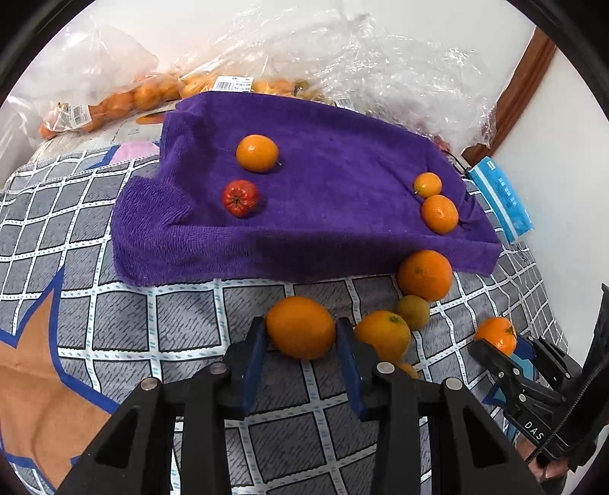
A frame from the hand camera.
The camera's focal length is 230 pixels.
From where the picture was taken, the point at <348, 156> is about 0.240 metres away.
The scene depth at the point at <287, 443> is 0.094 metres.
The point at <368, 192> sits 0.212 metres from the camera.
The range from the camera to the point at <225, 266> is 0.122 metres.
Between the point at <263, 264> and the point at <225, 266>, the distance is 0.021 metres.
Measured from the camera, the point at <263, 264> is 0.127 metres away.
The image puts the point at <157, 234> at a depth of 0.095 metres.
The point at <125, 194> has a depth from the camera of 0.091 metres.
